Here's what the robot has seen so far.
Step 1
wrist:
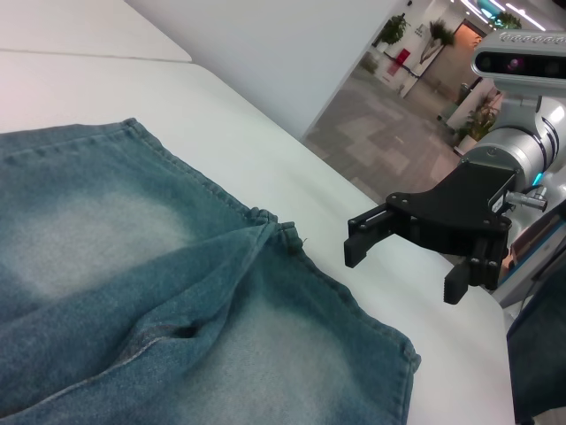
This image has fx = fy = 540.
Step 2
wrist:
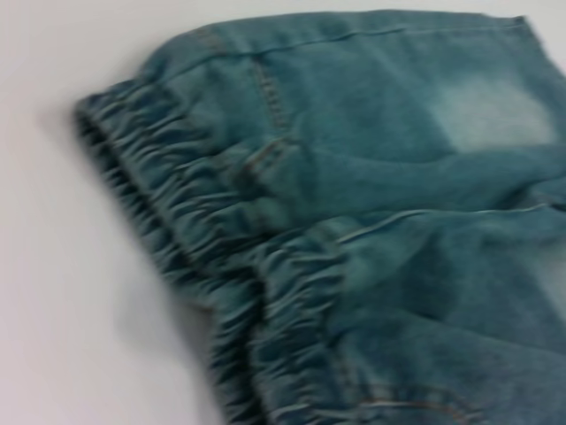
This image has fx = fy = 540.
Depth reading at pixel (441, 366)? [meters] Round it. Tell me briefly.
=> Depth: 0.24m.
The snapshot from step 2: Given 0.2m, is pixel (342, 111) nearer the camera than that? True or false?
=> false
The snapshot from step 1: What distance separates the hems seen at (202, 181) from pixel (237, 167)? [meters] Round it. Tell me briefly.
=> 0.10m
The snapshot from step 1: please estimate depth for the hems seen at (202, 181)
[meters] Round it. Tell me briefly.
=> About 0.49m from the camera.
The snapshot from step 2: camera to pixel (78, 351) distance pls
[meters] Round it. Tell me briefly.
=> 0.20m from the camera.
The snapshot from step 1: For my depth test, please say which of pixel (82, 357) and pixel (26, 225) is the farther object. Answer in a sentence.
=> Pixel (26, 225) lies farther out.
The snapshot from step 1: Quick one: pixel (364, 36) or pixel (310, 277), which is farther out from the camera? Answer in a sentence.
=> My answer is pixel (364, 36).
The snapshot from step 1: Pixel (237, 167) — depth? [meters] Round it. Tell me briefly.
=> Roughly 0.59m.
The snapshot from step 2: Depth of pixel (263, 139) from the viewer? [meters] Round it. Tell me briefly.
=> Around 0.26m.
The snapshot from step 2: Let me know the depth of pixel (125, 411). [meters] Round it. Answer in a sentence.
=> It's roughly 0.20m from the lens.
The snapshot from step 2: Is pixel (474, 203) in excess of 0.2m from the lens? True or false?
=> true
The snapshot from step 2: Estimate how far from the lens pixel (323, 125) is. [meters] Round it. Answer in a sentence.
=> That's 0.29m.
